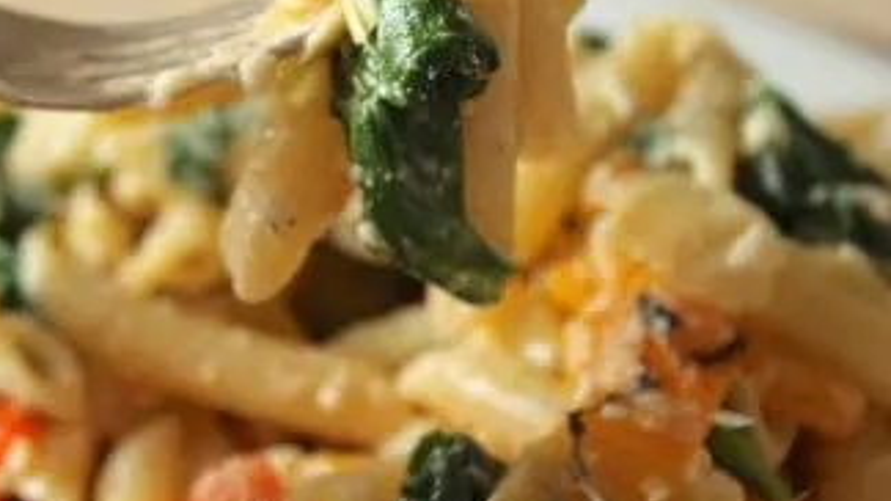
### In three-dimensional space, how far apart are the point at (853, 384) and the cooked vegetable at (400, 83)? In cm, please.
They're about 10.2 cm apart.

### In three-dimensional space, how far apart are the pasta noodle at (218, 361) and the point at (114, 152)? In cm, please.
They're about 5.1 cm apart.

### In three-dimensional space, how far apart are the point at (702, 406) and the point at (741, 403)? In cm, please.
They're about 0.7 cm apart.

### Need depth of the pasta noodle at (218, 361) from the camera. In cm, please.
Around 50.3 cm.

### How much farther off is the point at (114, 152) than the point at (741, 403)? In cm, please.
Roughly 8.9 cm.

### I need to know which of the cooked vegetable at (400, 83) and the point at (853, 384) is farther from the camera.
That would be the point at (853, 384).

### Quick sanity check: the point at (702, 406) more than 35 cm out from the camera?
Yes

